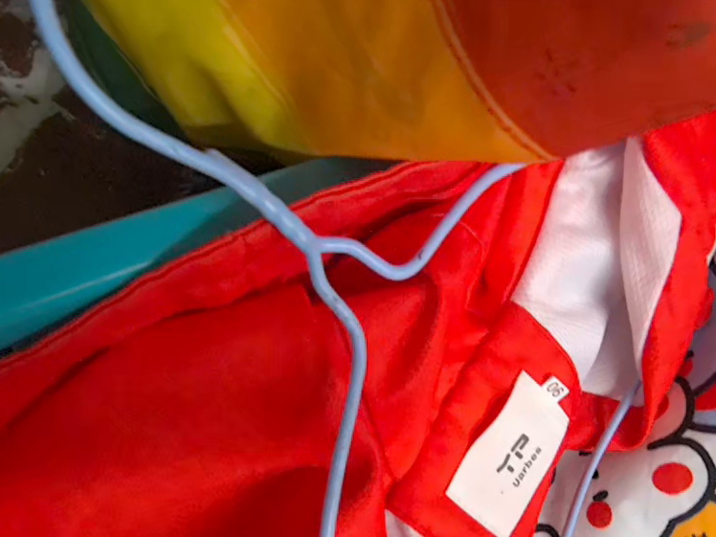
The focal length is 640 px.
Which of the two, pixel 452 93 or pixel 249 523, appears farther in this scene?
pixel 249 523

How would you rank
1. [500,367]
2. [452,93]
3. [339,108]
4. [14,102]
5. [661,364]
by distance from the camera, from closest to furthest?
[452,93], [339,108], [500,367], [661,364], [14,102]

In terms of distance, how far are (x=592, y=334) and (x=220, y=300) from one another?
0.433 feet

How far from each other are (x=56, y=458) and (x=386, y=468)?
0.294 feet

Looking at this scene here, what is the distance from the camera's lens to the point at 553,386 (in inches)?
8.36

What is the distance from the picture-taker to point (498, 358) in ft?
0.677

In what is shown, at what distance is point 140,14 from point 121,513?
0.407ft

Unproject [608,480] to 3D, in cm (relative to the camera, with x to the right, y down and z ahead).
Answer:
(9.9, 7.8, 23.6)

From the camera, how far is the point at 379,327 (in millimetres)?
177

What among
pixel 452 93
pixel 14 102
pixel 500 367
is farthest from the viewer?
pixel 14 102

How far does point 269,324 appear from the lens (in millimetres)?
177

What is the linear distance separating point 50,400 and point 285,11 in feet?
0.364

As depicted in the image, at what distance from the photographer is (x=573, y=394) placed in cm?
22.0

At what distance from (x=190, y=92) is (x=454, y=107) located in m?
0.085

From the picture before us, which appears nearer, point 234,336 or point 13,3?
point 234,336

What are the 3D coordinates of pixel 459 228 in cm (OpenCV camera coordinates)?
(3.1, -1.0, 19.3)

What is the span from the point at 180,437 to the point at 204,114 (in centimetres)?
8.8

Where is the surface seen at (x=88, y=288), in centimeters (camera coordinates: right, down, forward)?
(-5.9, 0.5, 15.1)

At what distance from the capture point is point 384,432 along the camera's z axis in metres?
0.183

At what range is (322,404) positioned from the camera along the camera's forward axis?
0.176m

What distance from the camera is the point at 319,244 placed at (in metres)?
0.161

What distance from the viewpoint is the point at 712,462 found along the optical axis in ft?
0.720

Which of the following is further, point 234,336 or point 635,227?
point 635,227
